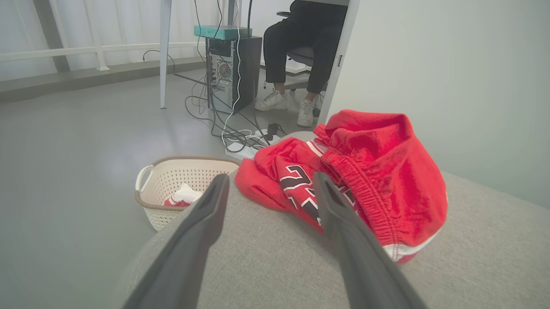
(1) Depth of the gathered waistband @ (369, 206) from the viewer? Measure in centimeters. Digits only.
Solution: 17.2
(2) Which has the larger distance to the camera, the surface at (362, 116) or the surface at (297, 13)?
Solution: surface at (297, 13)
(3) How far into the scene is the surface at (304, 183), counting from the camera? Measure in centimeters. Digits only.
Solution: 23.8
(4) How much further from the camera does the surface at (481, 138) appear to be than the surface at (359, 163)? Measure in centimeters. Digits only.
Solution: 38.6
(5) Next, the distance between the surface at (304, 183) and the gathered waistband @ (369, 206). Measure in centimeters. Digits only.
Solution: 8.0
